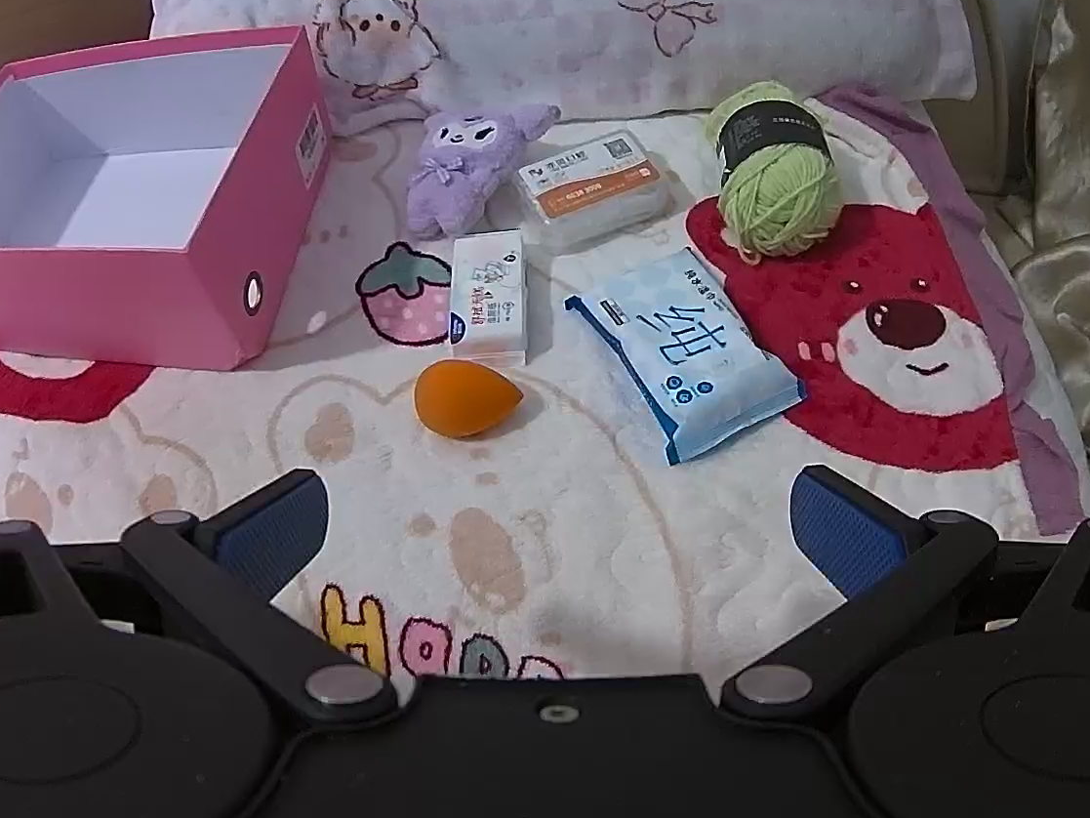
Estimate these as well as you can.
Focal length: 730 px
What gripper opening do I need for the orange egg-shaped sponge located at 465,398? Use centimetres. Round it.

5 cm

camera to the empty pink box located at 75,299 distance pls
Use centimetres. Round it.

36 cm

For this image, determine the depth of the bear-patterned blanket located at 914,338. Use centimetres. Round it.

39 cm

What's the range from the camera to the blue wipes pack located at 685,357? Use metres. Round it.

0.38 m

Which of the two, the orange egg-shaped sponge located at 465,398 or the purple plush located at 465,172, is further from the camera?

The purple plush

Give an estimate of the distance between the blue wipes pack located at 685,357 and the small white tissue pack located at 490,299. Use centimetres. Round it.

11 cm

